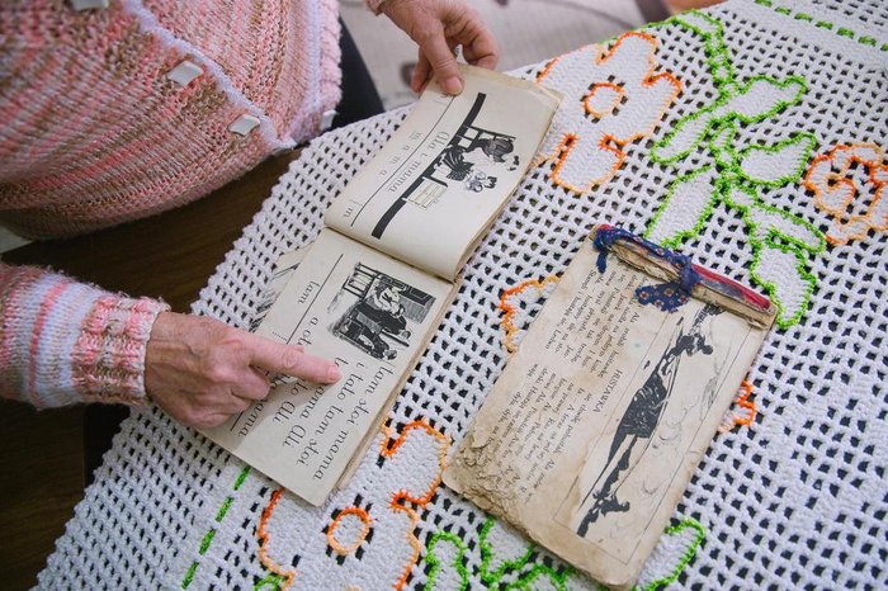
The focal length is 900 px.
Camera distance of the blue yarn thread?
65.7 centimeters
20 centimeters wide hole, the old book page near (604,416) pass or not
Yes
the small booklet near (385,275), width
11.3 centimeters
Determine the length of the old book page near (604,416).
21.7 centimeters
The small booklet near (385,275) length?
35.8 centimeters
